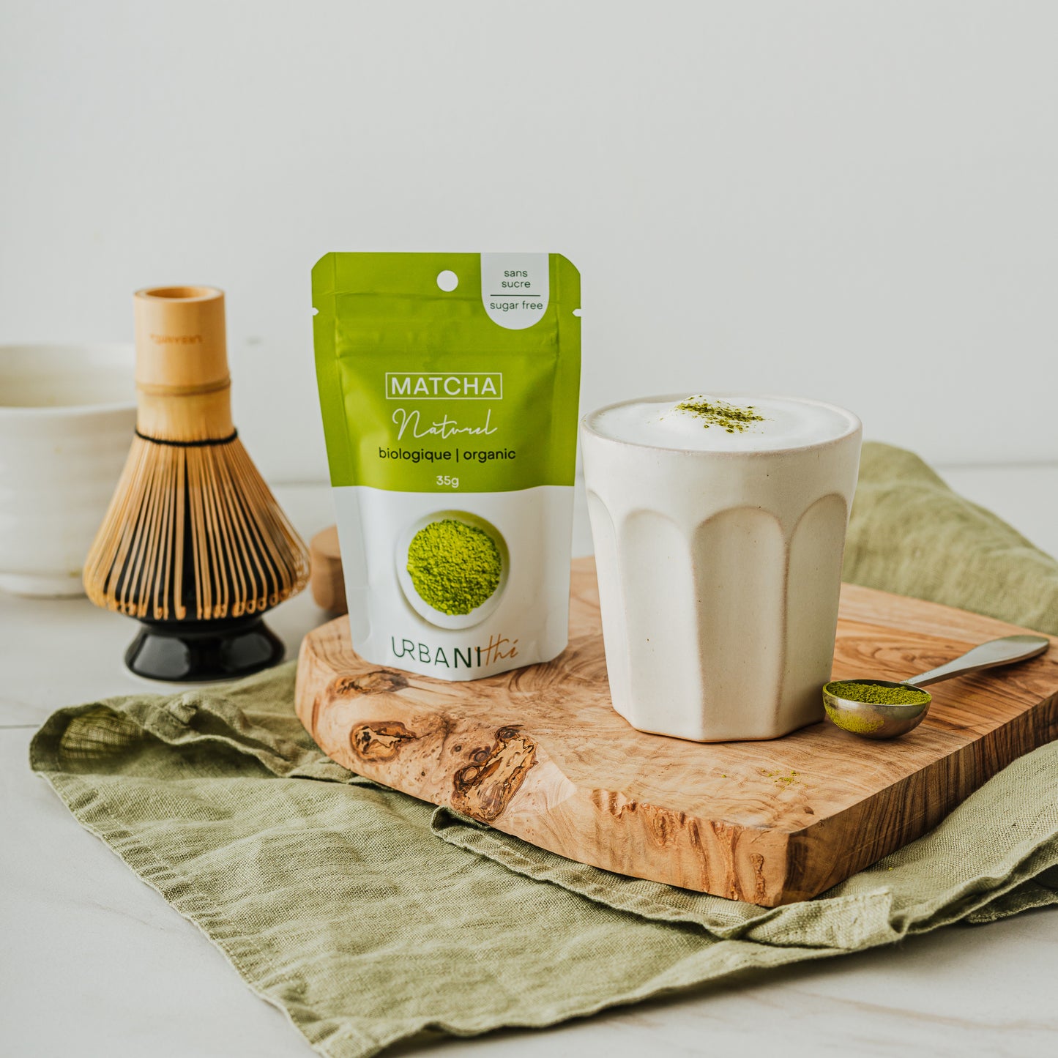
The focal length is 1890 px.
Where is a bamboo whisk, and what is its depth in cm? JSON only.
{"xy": [192, 506], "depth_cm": 66.6}
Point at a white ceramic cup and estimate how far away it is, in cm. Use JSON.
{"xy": [717, 578], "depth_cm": 55.9}
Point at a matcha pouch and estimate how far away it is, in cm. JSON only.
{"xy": [452, 453], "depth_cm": 60.8}
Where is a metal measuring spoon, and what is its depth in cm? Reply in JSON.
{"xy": [917, 710], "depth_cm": 56.8}
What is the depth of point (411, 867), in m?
0.553
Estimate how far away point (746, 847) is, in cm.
52.1
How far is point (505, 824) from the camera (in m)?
0.564
